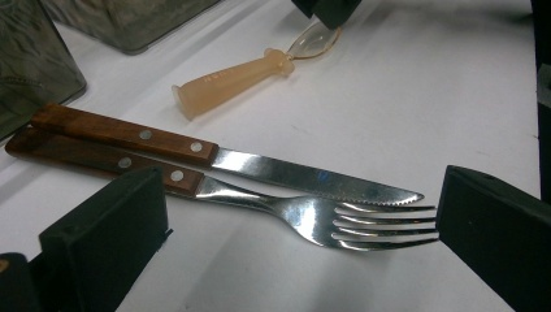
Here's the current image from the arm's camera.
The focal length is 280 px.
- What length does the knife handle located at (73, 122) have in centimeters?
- 9.7 centimeters.
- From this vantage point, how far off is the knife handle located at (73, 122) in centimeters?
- 14.3 centimeters.
